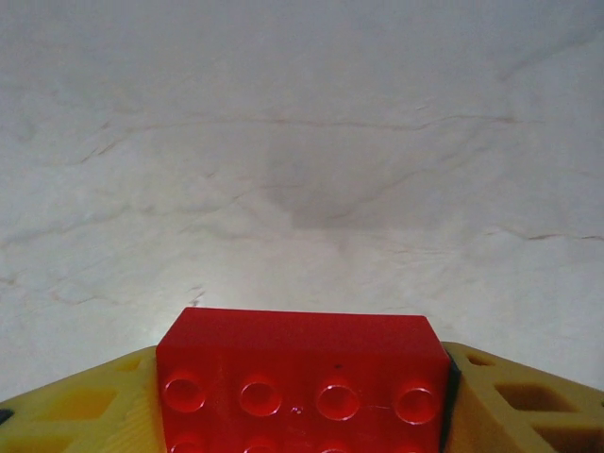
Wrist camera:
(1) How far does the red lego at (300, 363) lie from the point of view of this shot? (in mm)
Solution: 79 millimeters
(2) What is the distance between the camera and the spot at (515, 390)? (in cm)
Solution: 7.0 centimeters
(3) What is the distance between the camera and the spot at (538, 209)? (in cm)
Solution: 16.1 centimeters
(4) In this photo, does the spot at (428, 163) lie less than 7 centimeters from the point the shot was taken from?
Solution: No
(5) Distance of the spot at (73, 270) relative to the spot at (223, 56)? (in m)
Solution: 0.120 meters
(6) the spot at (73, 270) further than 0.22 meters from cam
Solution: No
